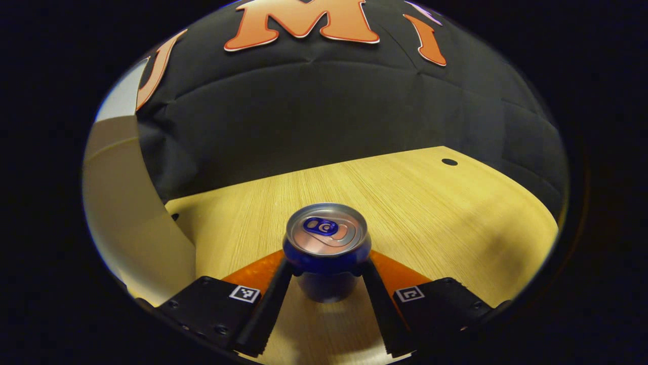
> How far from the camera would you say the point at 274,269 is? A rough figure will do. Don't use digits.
Ten centimetres.
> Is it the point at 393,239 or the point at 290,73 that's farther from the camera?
The point at 290,73.
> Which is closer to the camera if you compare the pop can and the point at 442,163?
The pop can.
